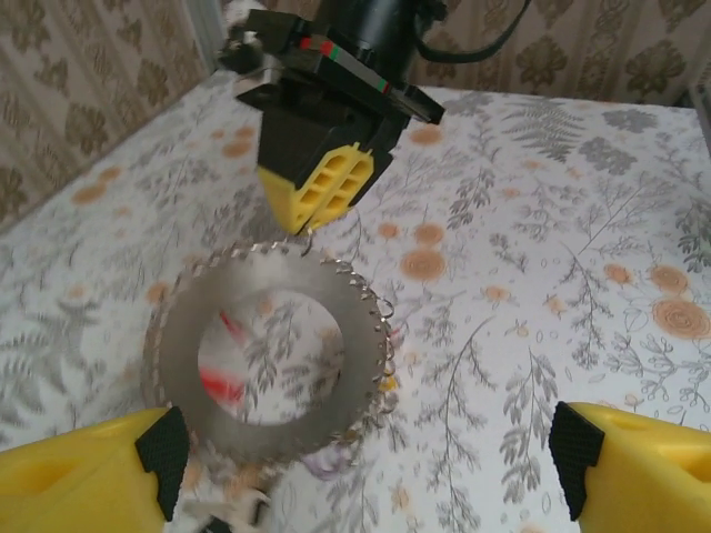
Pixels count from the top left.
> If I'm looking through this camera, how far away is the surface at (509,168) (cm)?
47.4
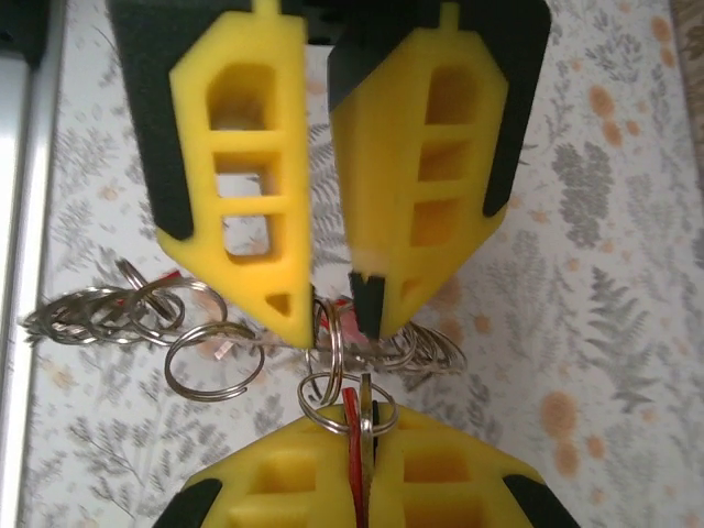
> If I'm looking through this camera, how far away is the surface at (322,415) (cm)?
8.3
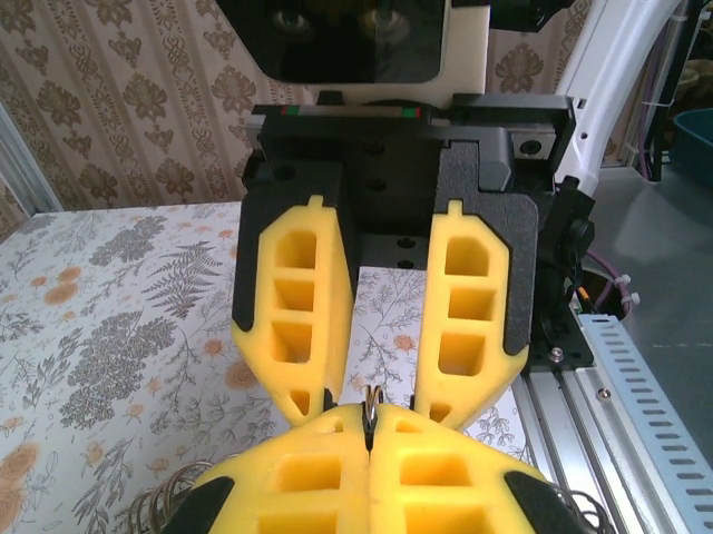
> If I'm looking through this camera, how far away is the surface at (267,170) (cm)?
13.3
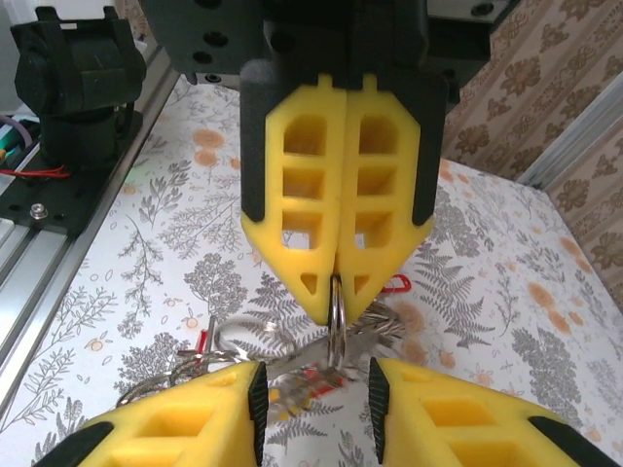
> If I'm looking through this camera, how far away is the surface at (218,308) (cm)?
34.1
